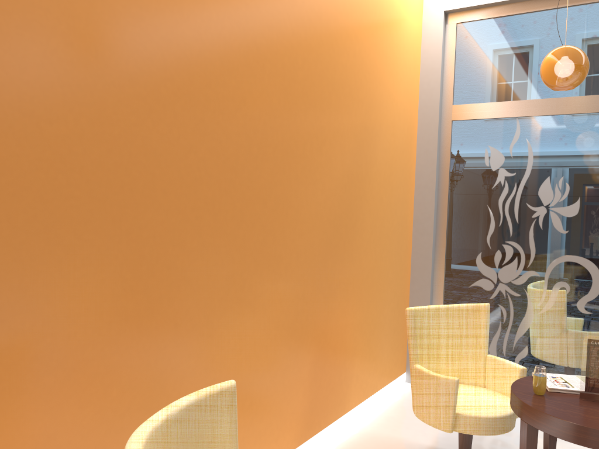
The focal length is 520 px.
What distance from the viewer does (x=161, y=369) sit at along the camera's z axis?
2248 mm

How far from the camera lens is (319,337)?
346 cm

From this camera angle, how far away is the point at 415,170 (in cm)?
492

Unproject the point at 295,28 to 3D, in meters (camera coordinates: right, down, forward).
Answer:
(-0.03, -1.14, 3.02)

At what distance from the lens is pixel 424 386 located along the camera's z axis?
10.2ft

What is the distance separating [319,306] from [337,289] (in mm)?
276

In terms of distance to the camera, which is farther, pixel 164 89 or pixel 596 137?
pixel 596 137

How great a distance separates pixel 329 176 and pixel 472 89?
82.1 inches

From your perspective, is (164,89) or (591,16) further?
(591,16)

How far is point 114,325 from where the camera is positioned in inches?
79.7

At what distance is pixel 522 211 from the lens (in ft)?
14.8

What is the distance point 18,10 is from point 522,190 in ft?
13.3

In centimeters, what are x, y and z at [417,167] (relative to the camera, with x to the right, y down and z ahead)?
(112, -54, 491)

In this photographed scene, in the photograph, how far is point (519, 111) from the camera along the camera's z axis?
4.52 m

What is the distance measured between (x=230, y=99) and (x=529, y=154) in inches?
119

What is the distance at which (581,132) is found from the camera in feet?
14.0

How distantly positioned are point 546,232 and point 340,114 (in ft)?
7.14

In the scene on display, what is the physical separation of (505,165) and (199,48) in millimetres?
3204

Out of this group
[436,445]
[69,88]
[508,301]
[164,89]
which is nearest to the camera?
[69,88]

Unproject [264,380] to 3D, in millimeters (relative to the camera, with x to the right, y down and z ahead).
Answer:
(-200, 879, 2925)

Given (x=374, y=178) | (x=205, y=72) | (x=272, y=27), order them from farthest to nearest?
(x=374, y=178)
(x=272, y=27)
(x=205, y=72)

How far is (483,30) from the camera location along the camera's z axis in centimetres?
469

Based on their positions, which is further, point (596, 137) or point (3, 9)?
point (596, 137)
